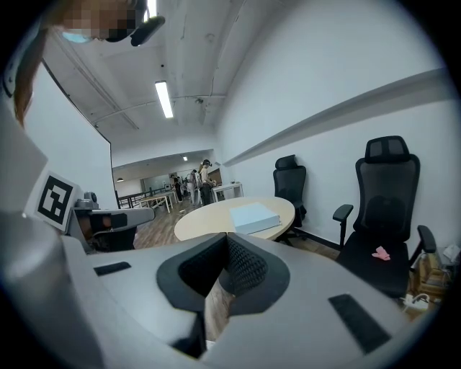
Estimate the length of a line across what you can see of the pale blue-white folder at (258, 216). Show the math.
True size ≈ 24.5 cm
Endpoints: (233, 222), (277, 213)
Size in the image = √((277 - 233)² + (222 - 213)²) = 45 px
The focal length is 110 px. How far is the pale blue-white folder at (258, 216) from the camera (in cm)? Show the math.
Depth = focal length · true size / size in the image = 110 · 24.5 / 45 = 59.9 cm
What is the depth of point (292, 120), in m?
1.003
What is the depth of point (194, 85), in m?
1.975
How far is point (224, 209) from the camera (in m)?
1.026
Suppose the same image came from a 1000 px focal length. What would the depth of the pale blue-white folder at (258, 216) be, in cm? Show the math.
Depth = focal length · true size / size in the image = 1000 · 24.5 / 45 = 544.4 cm
